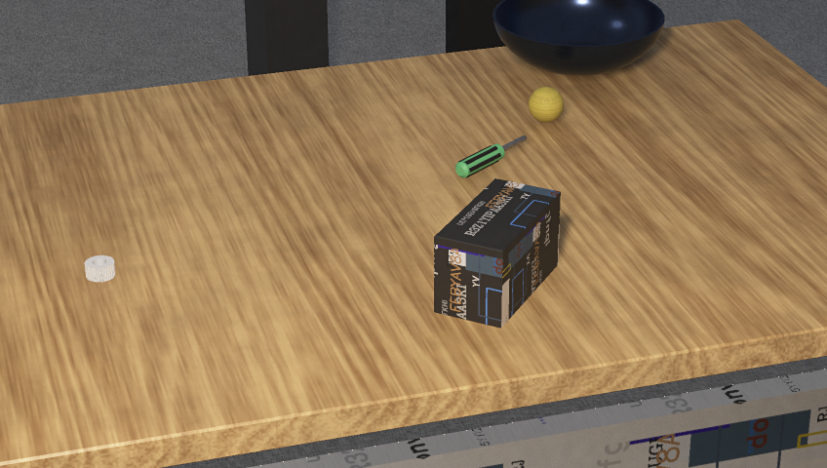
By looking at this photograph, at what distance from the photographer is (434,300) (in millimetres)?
1591

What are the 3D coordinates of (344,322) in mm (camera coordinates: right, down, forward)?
(-59, 76, 1583)

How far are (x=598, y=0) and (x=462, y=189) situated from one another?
457 millimetres

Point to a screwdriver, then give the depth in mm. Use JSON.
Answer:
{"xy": [485, 158], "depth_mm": 1847}

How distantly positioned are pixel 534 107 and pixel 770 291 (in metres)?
0.410

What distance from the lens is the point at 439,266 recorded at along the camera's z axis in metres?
1.574

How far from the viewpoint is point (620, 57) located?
2024mm

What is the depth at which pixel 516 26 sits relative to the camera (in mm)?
2142

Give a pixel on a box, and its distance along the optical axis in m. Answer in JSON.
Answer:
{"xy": [496, 253], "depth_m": 1.541}

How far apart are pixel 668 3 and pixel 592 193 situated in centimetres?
311.6

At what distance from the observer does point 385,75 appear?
2.081m

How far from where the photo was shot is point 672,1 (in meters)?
4.843

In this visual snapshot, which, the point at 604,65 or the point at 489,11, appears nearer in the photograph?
the point at 604,65

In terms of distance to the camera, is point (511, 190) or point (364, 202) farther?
point (364, 202)

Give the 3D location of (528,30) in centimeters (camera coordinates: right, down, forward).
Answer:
(13.4, -23.8, 215.1)

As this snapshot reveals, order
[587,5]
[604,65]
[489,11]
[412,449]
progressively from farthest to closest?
[489,11] > [587,5] > [604,65] > [412,449]

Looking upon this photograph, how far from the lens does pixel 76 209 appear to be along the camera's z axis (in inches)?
70.16

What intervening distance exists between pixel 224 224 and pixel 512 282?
1.058 ft

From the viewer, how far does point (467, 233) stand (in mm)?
1566
